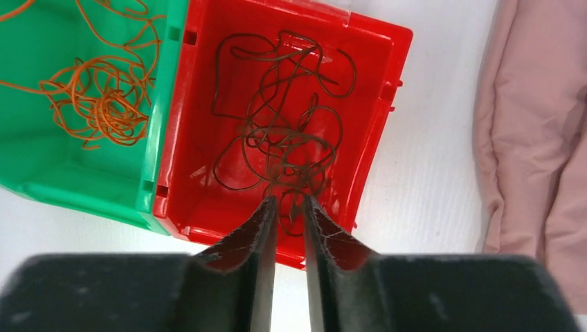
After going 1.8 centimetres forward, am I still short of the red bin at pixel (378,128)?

yep

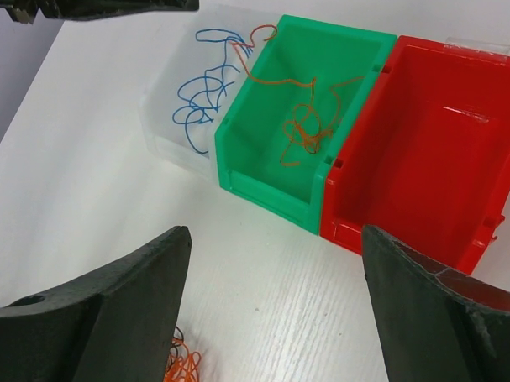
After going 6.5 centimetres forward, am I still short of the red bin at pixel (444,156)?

yep

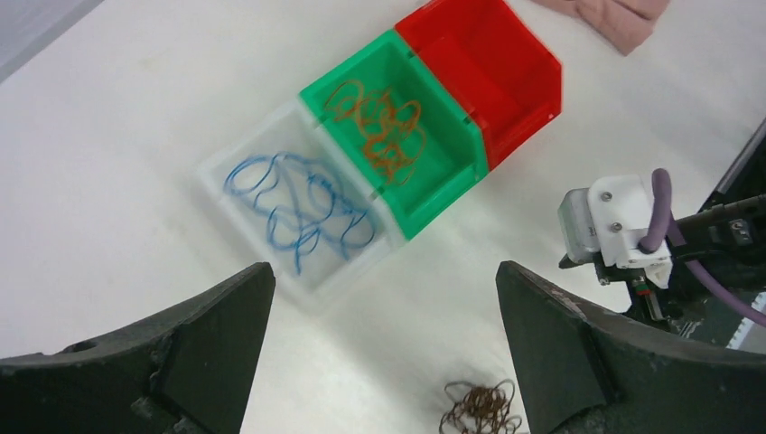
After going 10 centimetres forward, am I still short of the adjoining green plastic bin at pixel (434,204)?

yep

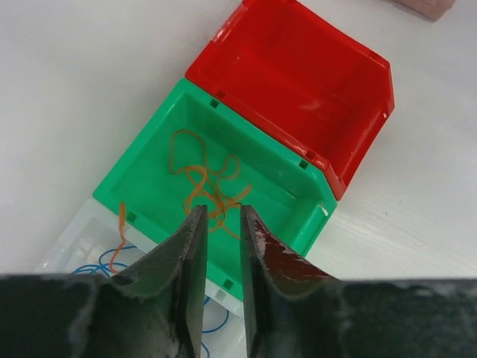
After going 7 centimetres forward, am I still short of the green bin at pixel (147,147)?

yep

